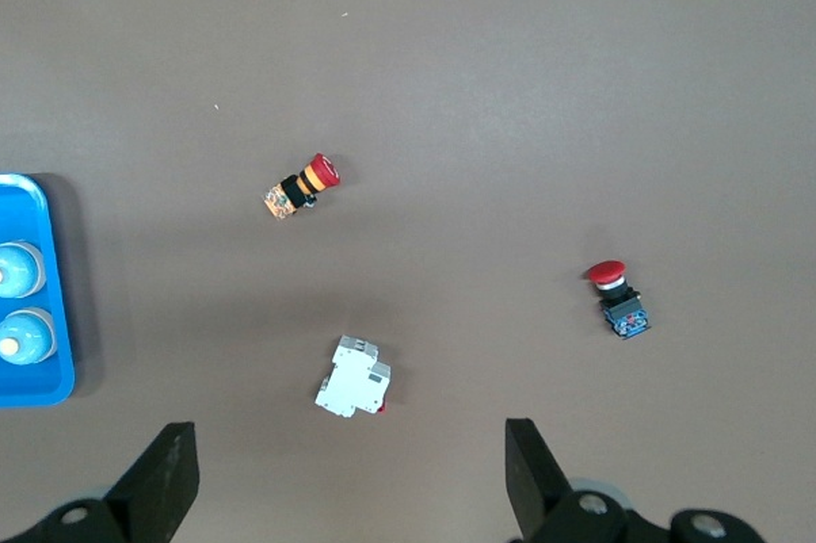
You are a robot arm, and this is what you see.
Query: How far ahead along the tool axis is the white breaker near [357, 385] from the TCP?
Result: About 15.3 inches.
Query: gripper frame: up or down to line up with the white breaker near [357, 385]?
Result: Down.
